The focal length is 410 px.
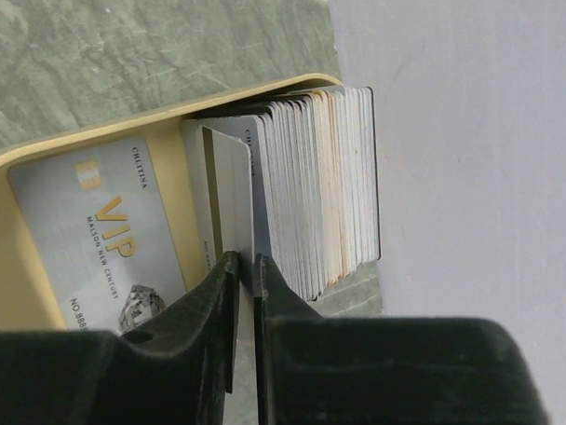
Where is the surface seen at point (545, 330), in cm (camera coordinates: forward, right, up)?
(24.8, 15.7, -7.1)

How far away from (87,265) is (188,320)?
0.100 meters

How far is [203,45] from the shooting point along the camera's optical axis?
0.191 m

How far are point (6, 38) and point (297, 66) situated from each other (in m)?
0.144

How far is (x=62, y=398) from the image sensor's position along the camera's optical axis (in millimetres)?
30

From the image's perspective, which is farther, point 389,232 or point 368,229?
point 389,232

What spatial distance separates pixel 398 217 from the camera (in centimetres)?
28.4

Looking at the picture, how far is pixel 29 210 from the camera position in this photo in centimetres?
14.7

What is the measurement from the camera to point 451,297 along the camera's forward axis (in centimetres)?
28.3

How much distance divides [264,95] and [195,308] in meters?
0.118

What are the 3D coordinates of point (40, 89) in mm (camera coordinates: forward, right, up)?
(148, -92, 47)

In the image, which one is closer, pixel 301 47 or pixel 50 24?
pixel 50 24

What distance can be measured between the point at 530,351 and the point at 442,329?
27.8cm

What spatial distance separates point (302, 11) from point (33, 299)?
0.199 meters

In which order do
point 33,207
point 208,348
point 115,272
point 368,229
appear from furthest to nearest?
point 368,229, point 115,272, point 33,207, point 208,348

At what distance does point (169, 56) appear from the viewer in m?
0.181

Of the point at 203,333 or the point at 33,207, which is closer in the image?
the point at 203,333

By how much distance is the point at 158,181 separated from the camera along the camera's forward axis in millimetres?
178

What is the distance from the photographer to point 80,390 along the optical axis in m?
0.030

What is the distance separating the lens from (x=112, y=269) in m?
0.170

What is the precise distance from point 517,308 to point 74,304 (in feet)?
0.814

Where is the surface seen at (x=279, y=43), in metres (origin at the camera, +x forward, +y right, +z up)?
(0.222, -0.002, 0.093)

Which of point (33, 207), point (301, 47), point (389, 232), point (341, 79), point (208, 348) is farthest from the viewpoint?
point (389, 232)
